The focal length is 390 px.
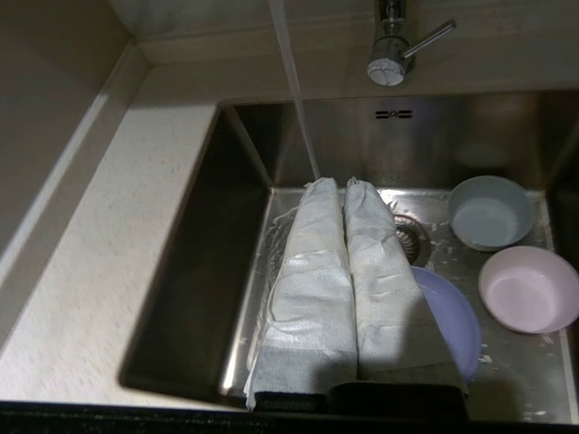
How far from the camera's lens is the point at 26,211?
1.598 feet

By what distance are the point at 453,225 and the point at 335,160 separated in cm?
21.0

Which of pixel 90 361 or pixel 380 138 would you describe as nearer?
pixel 90 361

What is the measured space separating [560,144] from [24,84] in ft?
2.293

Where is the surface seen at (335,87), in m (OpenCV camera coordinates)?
(0.064, -0.178, 0.533)

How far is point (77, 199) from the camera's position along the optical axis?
1.755 ft

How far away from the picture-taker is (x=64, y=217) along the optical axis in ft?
1.701

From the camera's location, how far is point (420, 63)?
511 mm

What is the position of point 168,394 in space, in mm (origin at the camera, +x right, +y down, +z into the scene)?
(-124, 184, 404)

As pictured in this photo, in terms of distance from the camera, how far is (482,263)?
574 mm

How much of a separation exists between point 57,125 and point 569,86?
64.4 cm

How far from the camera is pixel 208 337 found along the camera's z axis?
1.772 feet

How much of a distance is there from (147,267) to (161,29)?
0.396 metres

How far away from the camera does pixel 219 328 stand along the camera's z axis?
0.572 meters

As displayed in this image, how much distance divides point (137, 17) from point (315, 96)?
1.047 ft

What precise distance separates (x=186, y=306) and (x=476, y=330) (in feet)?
1.253

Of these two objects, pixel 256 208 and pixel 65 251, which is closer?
pixel 65 251

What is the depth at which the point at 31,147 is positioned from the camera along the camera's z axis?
49.3cm

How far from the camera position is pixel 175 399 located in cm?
39.0

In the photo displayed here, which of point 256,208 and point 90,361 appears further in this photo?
point 256,208

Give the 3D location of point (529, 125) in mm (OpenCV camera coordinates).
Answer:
(317, -121, 499)
